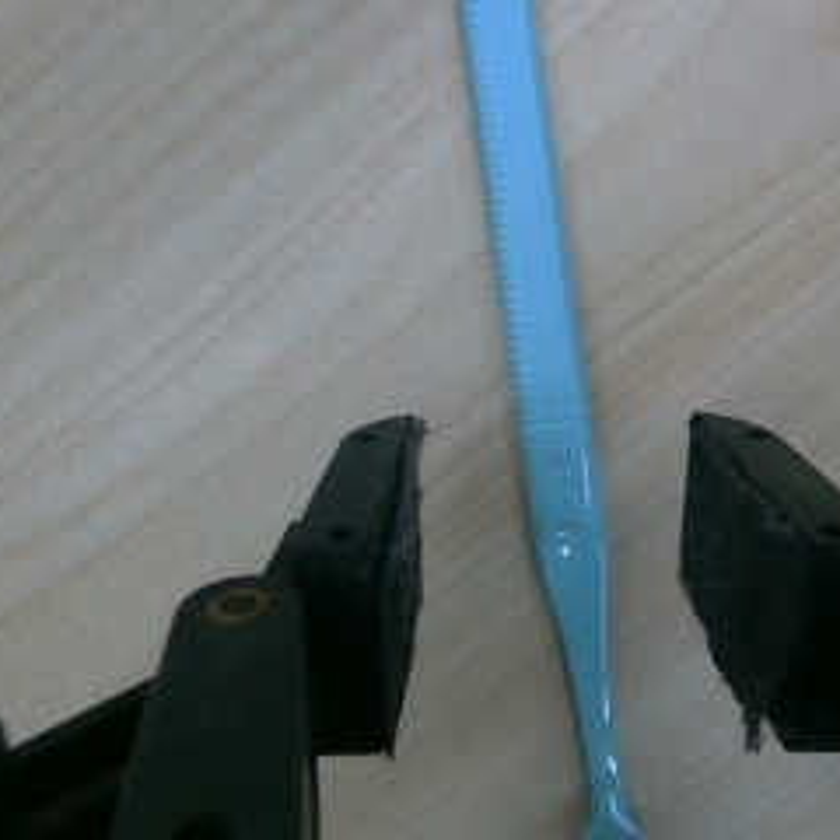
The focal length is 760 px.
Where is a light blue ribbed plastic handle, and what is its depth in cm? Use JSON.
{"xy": [572, 502], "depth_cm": 13.3}
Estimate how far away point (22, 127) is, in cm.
13.3
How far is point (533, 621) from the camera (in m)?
0.139
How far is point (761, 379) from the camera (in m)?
0.136
